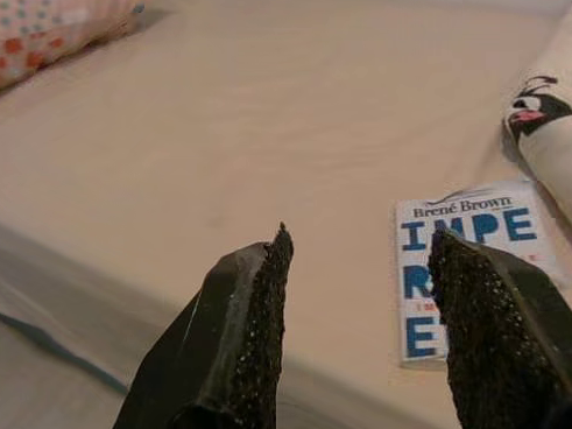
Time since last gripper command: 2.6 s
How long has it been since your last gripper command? 2.6 seconds.
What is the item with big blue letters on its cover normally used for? Reading.
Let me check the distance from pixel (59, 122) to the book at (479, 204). approximately 635 mm
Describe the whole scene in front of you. I see a pale, beige-looking surface like a bed, with a white book with blue lettering on the right, partly behind one of my dark gripper fingers. A pillow with pinkish and orange patches is in the upper left corner, and a white cushion-like item with a dark cartoon-like face is at the right edge.
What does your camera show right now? My two dark gripper fingers are over a pale sheeted surface with a book on it, and soft items lie near the edges.
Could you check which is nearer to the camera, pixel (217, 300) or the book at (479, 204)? pixel (217, 300)
